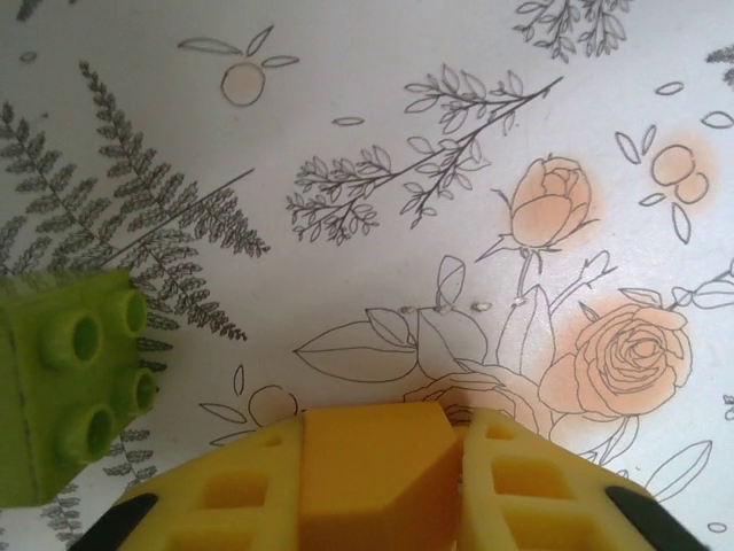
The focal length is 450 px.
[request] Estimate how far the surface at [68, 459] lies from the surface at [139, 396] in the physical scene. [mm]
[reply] 22 mm.
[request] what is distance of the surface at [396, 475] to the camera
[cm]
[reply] 8 cm.
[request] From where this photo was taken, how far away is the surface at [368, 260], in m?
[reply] 0.09 m.
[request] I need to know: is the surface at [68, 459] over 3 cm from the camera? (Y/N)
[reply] Y.
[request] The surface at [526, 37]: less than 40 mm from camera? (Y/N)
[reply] N.
